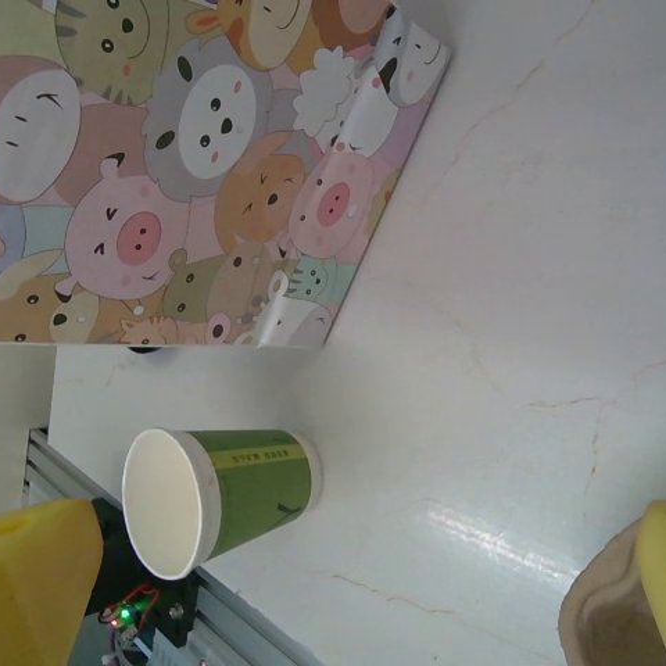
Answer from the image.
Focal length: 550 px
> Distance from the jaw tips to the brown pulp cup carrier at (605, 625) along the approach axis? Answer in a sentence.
Along the tool axis, the brown pulp cup carrier at (605, 625) sits beyond the tool tip by 8.4 cm.
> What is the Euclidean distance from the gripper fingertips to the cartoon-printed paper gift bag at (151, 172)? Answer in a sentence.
Measured at the fingertips, my distance to the cartoon-printed paper gift bag at (151, 172) is 19.7 cm.
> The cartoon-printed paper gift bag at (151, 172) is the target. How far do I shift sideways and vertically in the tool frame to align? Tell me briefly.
It's 9.3 cm to the left and 2.9 cm up.
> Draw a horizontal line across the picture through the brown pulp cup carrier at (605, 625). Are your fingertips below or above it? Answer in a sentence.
In the picture, the fingertips are above the brown pulp cup carrier at (605, 625).
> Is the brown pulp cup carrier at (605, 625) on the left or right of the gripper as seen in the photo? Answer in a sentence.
The lateral correction needed for the brown pulp cup carrier at (605, 625) is to the right.
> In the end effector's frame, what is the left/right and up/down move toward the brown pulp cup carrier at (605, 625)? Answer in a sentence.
Move the gripper 10.4 cm to the right and 14.5 cm down.
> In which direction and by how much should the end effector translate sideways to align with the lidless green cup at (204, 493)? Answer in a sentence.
The lateral move that lines the hand up with the lidless green cup at (204, 493) is 8.8 cm to the left.
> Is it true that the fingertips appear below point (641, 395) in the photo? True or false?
True.
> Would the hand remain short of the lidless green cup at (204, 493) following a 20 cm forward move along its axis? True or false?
false
